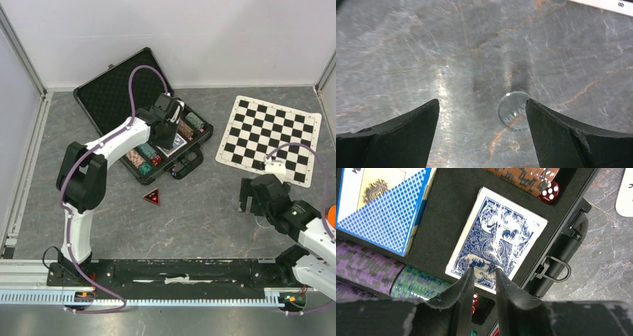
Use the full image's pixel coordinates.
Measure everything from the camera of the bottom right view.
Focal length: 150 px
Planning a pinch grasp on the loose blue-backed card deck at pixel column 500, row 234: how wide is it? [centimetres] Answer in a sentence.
Side to side, the width of the loose blue-backed card deck at pixel column 500, row 234 is about 6.5 cm.

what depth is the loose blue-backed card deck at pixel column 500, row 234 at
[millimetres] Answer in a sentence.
Measured from the camera, the loose blue-backed card deck at pixel column 500, row 234 is 139 mm away.

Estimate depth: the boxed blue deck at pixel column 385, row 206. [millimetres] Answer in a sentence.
The boxed blue deck at pixel column 385, row 206 is at a depth of 128 mm.

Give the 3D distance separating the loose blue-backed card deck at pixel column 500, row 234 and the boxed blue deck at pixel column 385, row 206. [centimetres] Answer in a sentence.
From the loose blue-backed card deck at pixel column 500, row 234 to the boxed blue deck at pixel column 385, row 206 it is 10.3 cm.

